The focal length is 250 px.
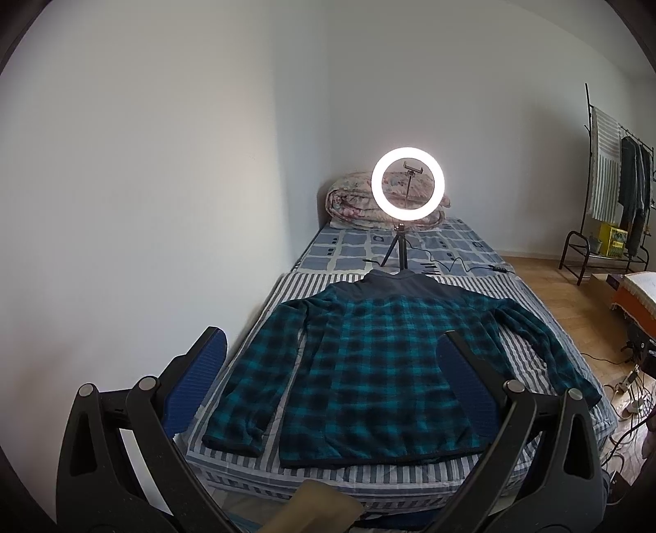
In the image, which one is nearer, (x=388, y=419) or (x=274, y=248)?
(x=388, y=419)

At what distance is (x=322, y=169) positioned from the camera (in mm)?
1505

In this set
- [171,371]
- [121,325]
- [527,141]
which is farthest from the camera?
[527,141]

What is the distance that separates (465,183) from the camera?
66.60 inches

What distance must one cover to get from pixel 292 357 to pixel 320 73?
5.268 feet

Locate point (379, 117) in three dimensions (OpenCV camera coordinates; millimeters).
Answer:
(382, -1075, 1667)

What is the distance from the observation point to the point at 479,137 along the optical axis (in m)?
1.529

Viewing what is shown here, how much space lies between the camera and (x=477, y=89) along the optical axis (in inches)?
54.09

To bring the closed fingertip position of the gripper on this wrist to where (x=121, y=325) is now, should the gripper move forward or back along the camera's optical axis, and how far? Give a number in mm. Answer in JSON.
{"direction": "forward", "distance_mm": 123}

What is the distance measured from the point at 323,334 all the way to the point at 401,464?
0.377m

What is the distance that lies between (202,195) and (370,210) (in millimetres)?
1118

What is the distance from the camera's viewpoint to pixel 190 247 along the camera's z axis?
0.418 m

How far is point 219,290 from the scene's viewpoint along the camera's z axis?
530 mm

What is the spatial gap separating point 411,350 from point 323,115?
1489mm

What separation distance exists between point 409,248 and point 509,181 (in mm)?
1251

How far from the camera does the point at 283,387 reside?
474mm

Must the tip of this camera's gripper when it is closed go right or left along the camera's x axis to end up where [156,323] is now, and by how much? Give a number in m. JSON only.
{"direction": "left", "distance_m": 0.279}

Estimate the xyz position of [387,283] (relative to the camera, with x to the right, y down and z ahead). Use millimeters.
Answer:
(197, 77, 832)

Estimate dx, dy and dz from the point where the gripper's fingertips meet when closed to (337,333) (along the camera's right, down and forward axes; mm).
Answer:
(23, 150, 492)

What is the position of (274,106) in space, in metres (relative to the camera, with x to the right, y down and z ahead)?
(-0.178, -0.508, 0.714)

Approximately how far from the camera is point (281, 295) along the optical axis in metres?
0.810

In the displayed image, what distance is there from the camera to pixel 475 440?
1.007ft

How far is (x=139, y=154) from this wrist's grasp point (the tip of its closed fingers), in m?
0.353

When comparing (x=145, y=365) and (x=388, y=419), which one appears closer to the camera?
(x=145, y=365)

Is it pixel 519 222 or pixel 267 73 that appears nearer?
pixel 267 73

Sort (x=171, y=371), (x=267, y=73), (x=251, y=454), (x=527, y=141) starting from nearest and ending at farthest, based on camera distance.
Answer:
1. (x=171, y=371)
2. (x=251, y=454)
3. (x=267, y=73)
4. (x=527, y=141)

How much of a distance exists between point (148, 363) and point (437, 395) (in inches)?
20.74
